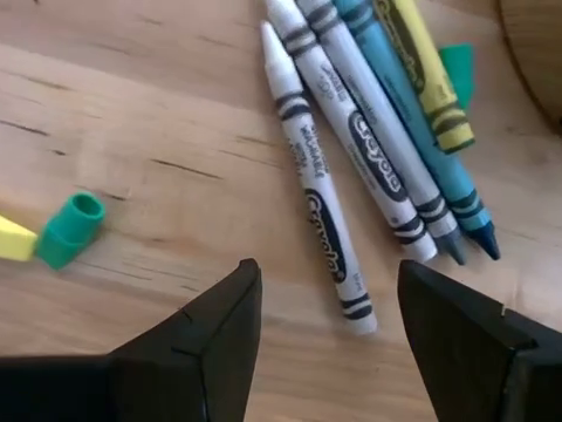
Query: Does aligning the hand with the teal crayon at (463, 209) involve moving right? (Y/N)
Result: Y
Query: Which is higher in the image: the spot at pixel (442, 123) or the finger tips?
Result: the spot at pixel (442, 123)
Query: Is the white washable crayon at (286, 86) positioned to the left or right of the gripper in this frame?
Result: left
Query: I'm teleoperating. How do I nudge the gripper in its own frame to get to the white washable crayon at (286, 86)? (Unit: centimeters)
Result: left 1.4, up 5.1 and forward 1.5
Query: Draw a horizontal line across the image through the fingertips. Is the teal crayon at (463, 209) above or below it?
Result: above
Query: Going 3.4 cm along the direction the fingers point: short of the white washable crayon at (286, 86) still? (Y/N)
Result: N
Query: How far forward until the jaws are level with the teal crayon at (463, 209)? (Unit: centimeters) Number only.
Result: 1.1
